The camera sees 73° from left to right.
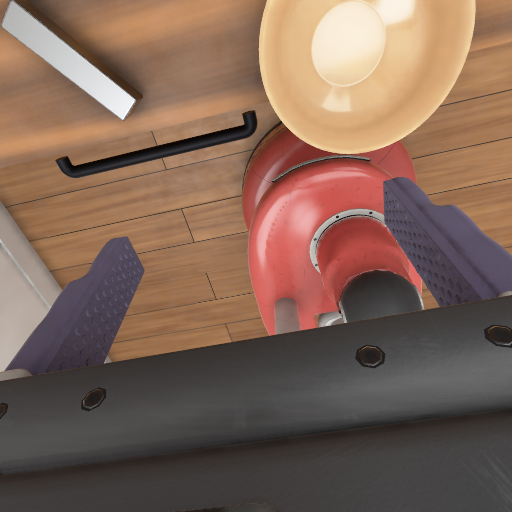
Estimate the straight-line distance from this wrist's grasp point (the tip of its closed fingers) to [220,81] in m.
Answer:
0.161

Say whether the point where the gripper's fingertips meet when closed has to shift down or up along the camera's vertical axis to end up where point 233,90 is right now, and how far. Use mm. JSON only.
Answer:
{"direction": "up", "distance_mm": 113}

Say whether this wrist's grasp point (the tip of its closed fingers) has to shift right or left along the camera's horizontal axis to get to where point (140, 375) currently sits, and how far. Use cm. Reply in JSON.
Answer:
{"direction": "left", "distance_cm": 2.1}

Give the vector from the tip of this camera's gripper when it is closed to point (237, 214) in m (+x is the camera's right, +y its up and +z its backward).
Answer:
(-0.059, 0.122, -0.967)

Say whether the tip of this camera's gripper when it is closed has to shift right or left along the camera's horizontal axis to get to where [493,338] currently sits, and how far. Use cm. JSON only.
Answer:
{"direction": "right", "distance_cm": 3.8}

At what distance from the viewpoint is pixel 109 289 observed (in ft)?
0.430

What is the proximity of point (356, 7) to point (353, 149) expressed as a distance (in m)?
0.091

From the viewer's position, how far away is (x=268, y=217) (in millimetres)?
638

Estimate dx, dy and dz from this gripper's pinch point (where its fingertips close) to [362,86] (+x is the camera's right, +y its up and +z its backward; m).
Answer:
(0.078, 0.112, -0.100)

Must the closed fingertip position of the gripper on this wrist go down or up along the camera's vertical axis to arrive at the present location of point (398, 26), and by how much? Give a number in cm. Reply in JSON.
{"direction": "up", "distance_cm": 14.1}

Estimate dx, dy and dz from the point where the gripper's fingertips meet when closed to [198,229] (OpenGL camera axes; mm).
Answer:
(-190, 76, -998)

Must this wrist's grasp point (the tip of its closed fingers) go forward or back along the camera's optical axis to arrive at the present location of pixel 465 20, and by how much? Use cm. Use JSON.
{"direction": "forward", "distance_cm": 4.5}

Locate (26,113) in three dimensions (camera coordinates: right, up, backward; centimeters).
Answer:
(-17.9, 11.1, -27.1)

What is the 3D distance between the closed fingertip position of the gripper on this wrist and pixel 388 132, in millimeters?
144

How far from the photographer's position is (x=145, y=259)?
1.216m

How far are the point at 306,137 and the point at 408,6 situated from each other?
0.338ft

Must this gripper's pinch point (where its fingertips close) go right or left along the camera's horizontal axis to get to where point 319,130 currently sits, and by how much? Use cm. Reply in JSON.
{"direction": "right", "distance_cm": 4.5}

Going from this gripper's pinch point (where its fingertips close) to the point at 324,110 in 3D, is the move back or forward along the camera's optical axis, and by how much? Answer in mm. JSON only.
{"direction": "forward", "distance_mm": 103}

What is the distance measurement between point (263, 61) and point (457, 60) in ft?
0.383

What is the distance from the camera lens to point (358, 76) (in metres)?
0.250
